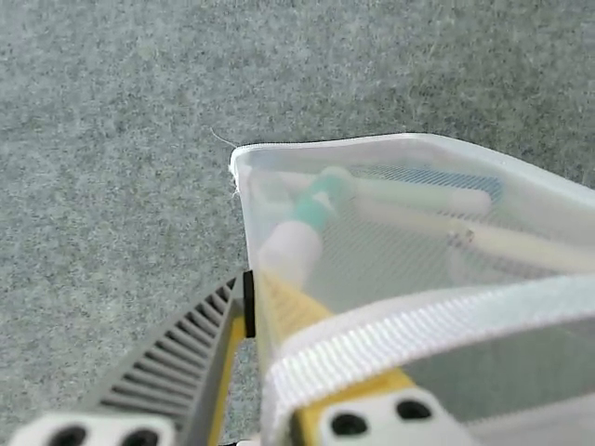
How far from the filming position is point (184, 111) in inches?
10.36

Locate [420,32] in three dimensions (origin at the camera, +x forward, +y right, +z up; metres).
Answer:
(0.265, 0.084, 0.115)

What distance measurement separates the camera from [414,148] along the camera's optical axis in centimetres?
26.1

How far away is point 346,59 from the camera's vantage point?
26.4 cm

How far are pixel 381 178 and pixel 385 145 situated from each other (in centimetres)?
2.3

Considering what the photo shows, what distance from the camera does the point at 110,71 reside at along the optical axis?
0.858ft

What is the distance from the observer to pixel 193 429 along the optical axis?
0.247 ft

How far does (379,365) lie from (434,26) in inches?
9.75

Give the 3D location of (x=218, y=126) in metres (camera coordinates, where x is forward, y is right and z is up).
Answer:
(0.264, -0.042, 0.057)

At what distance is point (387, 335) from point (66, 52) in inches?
10.44

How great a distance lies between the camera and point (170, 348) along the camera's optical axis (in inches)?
3.67

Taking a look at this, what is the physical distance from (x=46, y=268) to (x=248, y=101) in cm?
16.3

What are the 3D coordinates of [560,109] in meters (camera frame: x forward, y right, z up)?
(0.269, 0.174, 0.069)

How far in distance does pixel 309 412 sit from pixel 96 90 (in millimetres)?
250

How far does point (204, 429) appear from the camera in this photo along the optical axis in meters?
0.081

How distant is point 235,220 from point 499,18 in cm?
20.9

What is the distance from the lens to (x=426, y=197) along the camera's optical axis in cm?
24.7

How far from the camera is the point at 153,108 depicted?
0.263 meters
